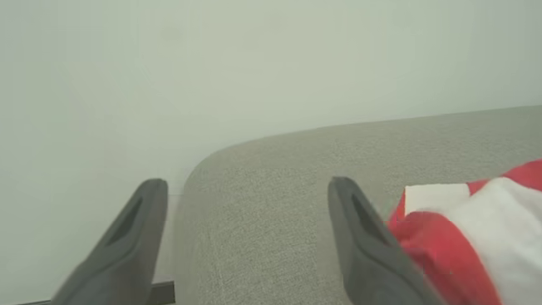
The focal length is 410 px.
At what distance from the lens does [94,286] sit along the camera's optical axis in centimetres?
7.1

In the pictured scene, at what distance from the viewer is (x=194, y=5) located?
47.1 centimetres

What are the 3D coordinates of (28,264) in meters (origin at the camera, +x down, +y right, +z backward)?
(0.171, -0.370, -0.597)

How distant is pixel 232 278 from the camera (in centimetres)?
29.6

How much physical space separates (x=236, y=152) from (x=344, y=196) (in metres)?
0.375

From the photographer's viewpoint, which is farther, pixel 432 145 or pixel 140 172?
pixel 140 172

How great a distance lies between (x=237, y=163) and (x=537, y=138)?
31.2 centimetres

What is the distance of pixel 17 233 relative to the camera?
56.6cm

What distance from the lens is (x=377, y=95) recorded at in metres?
0.564

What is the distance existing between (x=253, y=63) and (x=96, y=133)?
221 millimetres

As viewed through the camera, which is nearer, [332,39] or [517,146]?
[517,146]

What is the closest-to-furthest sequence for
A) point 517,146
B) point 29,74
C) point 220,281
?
point 220,281
point 517,146
point 29,74

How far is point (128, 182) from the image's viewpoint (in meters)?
0.561

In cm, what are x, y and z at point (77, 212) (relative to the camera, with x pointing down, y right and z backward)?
(8.6, -27.7, -57.0)

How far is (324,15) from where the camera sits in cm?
50.1

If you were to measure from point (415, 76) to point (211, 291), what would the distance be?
1.345 feet

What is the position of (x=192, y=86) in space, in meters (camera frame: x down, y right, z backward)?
(-0.083, -0.098, -0.514)

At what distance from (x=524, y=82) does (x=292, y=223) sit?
0.464 meters

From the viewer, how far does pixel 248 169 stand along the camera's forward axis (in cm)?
42.2

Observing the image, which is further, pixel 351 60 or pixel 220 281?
pixel 351 60

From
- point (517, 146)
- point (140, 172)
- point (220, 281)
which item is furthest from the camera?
point (140, 172)

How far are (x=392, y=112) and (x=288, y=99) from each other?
0.153 metres

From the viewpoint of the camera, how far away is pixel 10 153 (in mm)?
510
